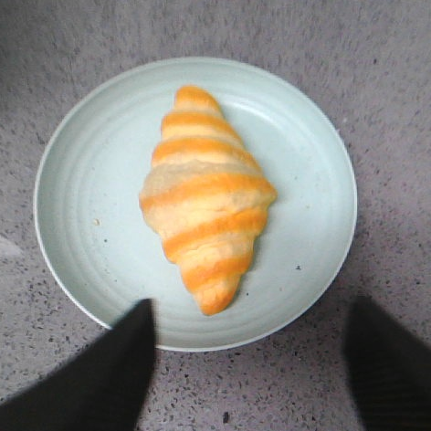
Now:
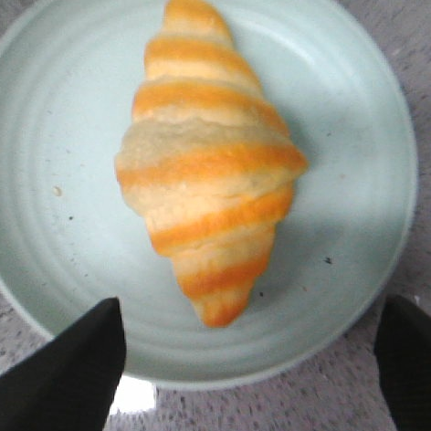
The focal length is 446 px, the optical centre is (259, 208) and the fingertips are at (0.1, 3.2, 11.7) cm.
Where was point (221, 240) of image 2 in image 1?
[213, 242]
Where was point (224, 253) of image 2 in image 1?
[215, 251]
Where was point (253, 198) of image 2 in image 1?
[235, 212]
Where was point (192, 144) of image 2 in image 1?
[191, 175]
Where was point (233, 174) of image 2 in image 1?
[220, 193]
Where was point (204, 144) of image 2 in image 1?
[199, 174]
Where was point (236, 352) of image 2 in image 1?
[227, 333]
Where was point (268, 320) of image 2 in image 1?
[251, 312]
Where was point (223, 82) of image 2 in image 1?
[214, 137]
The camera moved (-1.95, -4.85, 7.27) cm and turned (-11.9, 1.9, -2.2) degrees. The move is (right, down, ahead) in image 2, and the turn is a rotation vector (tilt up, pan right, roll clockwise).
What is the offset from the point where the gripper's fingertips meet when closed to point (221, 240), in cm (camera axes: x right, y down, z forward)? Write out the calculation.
Match in image 1: (213, 242)
Lens distortion: small
Without the rotation = (213, 242) rotated by (11.9, -1.9, 2.2) degrees = (198, 147)
Parallax in y = 147 − 240 = -93 px
Pixels from centre = 147 − 208 = -61 px
Depth = (focal length × move down − pixels from centre × move ahead) / parallax = (446 × (-4.85) − (-61) × 7.27) / (-93) = (-2163.1 − (-443.47)) / (-93) = -1719.63 / (-93) = 18.5 cm
Right of the camera = (x − centre x) × depth / focal length = (221 − 259) × 18.5 / 446 = -1.6 cm
Down from the camera = (y − centre y) × depth / focal length = (240 − 208) × 18.5 / 446 = 1.3 cm
Offset = (right, down, depth) − fingertips = (-1.6, 1.3, 18.5) − (0.1, 3.2, 11.7) = (-1.7, -1.9, 6.8) cm
If I closed now, would that point be between the fingertips? no
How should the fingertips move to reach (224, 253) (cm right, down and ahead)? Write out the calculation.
Match in image 1: (215, 251)
Lens distortion: small
Without the rotation = (215, 251) rotated by (11.9, -1.9, 2.2) degrees = (200, 156)
Parallax in y = 156 − 253 = -97 px
Pixels from centre = 156 − 208 = -52 px
Depth = (focal length × move down − pixels from centre × move ahead) / parallax = (446 × (-4.85) − (-52) × 7.27) / (-97) = (-2163.1 − (-378.04)) / (-97) = -1785.06 / (-97) = 18.4 cm
Right of the camera = (x − centre x) × depth / focal length = (224 − 259) × 18.4 / 446 = -1.4 cm
Down from the camera = (y − centre y) × depth / focal length = (253 − 208) × 18.4 / 446 = 1.9 cm
Offset = (right, down, depth) − fingertips = (-1.4, 1.9, 18.4) − (0.1, 3.2, 11.7) = (-1.5, -1.3, 6.7) cm
If I closed now, would that point be between the fingertips? no
